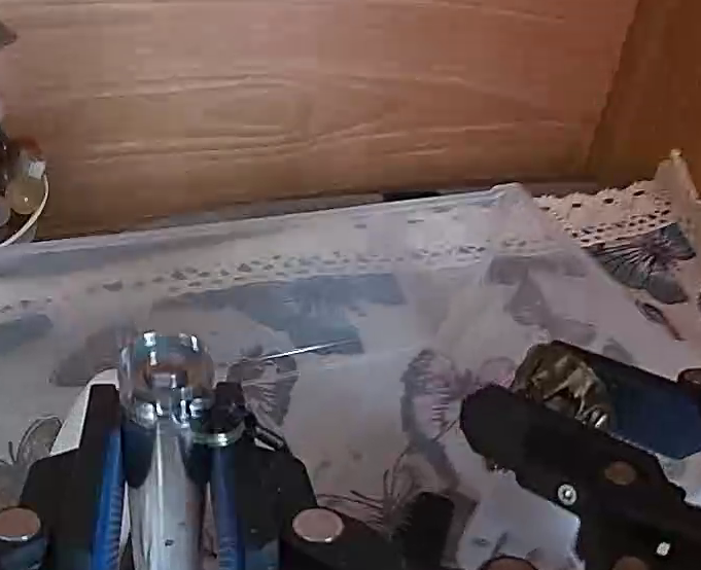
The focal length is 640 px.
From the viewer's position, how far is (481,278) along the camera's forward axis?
339mm

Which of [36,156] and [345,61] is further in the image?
[345,61]

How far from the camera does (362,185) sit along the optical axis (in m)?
0.407

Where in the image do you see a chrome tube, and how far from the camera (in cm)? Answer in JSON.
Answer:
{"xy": [163, 494], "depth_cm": 10.0}

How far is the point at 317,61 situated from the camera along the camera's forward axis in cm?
33.7

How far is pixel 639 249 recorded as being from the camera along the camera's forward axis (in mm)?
387

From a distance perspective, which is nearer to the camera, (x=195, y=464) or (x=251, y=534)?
(x=251, y=534)

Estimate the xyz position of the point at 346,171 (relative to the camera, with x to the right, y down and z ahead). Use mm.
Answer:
(-1, -70, 394)

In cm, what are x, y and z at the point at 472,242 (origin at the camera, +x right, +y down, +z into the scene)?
(7.1, -2.3, 35.8)

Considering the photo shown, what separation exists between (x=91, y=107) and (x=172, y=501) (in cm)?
25.5

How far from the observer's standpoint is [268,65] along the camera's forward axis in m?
0.326

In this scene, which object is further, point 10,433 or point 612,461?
point 10,433

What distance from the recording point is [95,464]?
0.287ft

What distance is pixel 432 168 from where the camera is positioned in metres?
0.423

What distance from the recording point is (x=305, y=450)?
0.235 metres

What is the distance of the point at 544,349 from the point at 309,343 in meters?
0.132

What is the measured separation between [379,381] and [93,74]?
20.3 cm

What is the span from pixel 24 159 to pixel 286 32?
0.502 ft

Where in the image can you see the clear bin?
(201,239)
